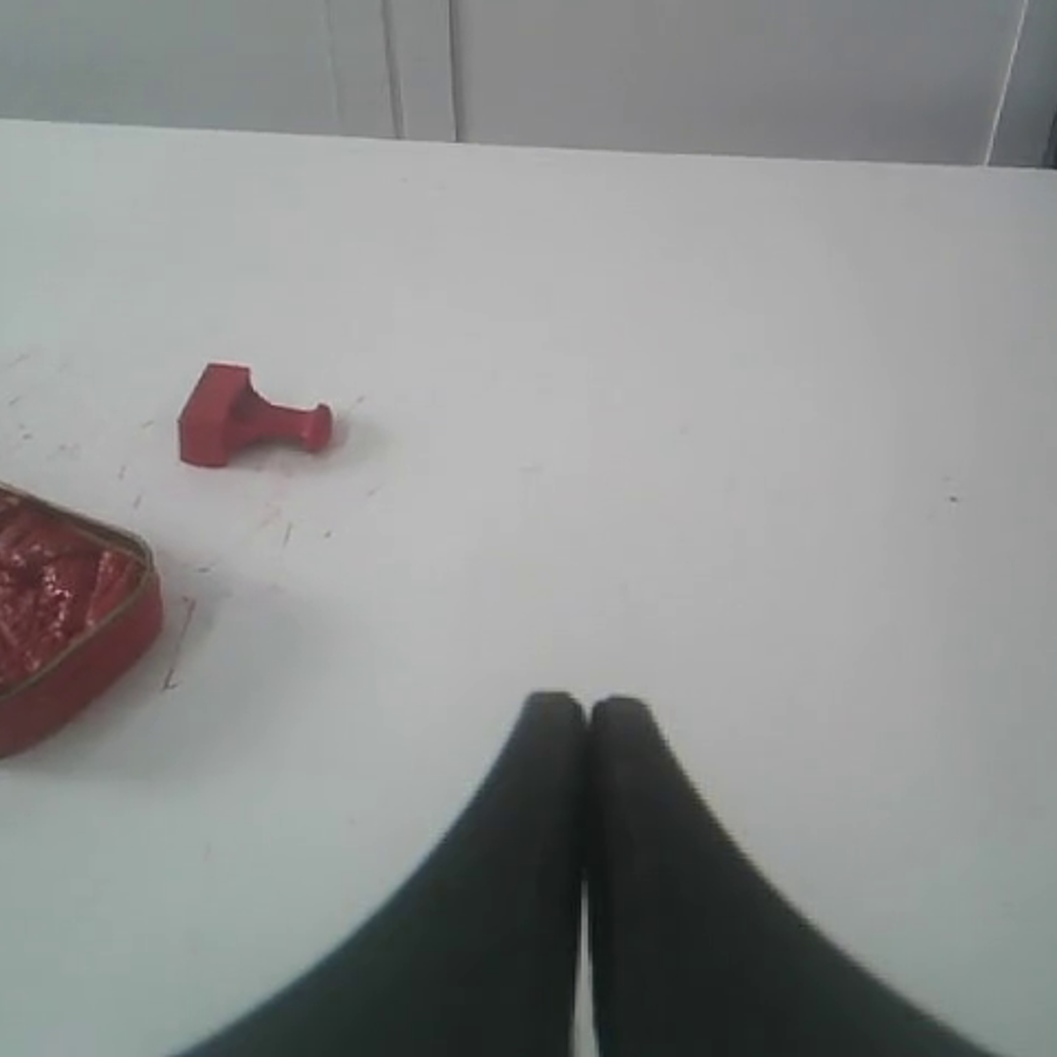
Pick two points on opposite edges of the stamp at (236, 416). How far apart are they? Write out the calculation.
Actual size ≈ 5.6 cm
Endpoints: (181, 416), (331, 416)
Size in the image = 331 - 181 = 150 px
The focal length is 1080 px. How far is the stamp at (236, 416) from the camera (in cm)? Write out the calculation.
Distance = focal length * actual size / size in the image = 1080 * 5.6 / 150 = 40.3 cm
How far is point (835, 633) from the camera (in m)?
0.358
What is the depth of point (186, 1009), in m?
0.258
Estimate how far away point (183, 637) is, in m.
0.353
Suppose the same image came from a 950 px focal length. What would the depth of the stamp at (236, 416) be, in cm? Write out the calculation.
Distance = focal length * actual size / size in the image = 950 * 5.6 / 150 = 35.5 cm
